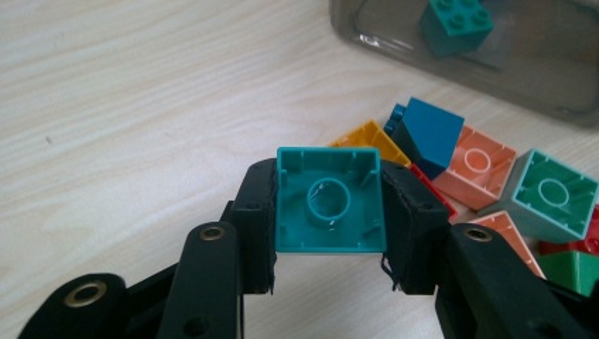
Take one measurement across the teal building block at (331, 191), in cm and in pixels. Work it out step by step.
True size ≈ 3.2 cm
Opposite edges: (331, 147), (331, 252)
Apparent size = 252 − 147 = 105 px
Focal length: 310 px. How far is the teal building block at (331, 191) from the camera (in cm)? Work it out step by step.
Depth = focal length × true size / apparent size = 310 × 3.2 / 105 = 9.4 cm
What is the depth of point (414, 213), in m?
0.07
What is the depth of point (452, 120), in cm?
15.4
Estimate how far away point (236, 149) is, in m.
0.18
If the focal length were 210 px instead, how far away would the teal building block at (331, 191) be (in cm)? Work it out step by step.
Depth = focal length × true size / apparent size = 210 × 3.2 / 105 = 6.4 cm
